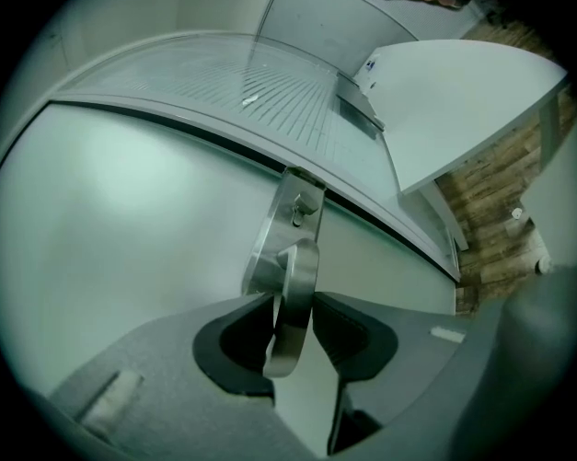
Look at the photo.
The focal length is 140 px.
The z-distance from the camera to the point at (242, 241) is 15 cm.
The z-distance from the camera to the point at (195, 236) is 13 cm.
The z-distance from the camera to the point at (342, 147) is 30 cm.
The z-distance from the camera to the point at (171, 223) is 12 cm.
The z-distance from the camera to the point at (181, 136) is 16 cm.
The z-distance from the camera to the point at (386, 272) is 23 cm.
